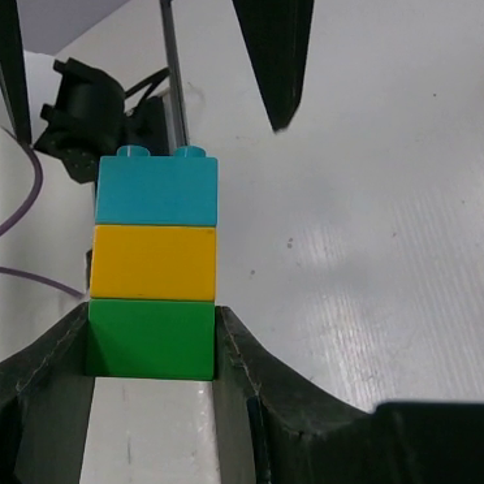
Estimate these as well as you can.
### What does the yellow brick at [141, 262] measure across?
1.8 cm

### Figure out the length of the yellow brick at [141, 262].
3.1 cm

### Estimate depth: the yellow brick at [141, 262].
12.9 cm

